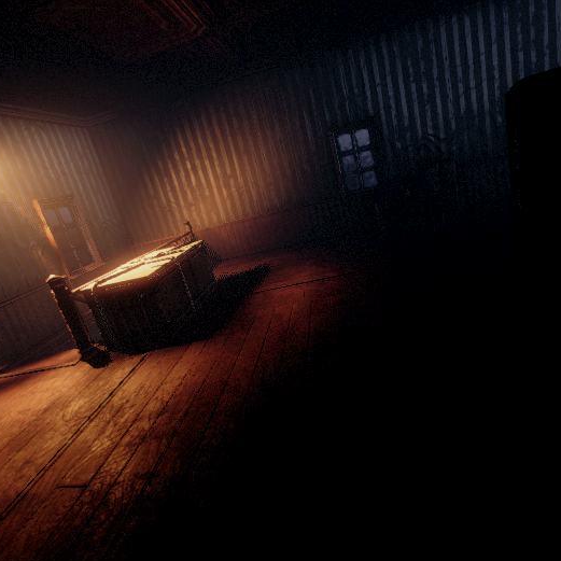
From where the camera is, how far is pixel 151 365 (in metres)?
3.89

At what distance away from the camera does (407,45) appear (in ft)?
22.2

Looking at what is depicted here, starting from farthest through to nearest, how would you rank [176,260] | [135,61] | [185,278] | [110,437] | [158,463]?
[135,61] → [185,278] → [176,260] → [110,437] → [158,463]

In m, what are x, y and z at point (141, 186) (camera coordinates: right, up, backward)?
(-3.38, 2.28, -8.32)

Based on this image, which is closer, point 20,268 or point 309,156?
point 20,268

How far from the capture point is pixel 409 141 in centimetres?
732

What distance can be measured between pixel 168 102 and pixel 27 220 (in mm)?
3859

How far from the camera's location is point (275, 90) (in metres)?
7.30

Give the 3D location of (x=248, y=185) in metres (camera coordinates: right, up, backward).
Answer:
(-0.76, 2.22, -8.01)

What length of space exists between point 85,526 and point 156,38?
5.84m

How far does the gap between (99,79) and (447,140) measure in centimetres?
680

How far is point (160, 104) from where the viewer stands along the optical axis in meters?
7.66

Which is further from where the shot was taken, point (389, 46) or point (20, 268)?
point (389, 46)

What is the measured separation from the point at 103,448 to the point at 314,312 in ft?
8.11

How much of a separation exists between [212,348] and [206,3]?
14.5 ft

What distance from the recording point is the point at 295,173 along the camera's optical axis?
25.6 feet

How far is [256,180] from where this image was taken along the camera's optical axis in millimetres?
7950

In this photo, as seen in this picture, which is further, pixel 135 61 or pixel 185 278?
pixel 135 61

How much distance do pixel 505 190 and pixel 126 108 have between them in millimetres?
8530

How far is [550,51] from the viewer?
257 inches

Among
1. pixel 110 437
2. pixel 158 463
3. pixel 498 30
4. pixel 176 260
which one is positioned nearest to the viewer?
pixel 158 463

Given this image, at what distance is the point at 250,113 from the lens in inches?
295

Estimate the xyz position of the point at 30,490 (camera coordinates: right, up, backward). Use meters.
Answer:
(-1.77, -1.49, -2.46)
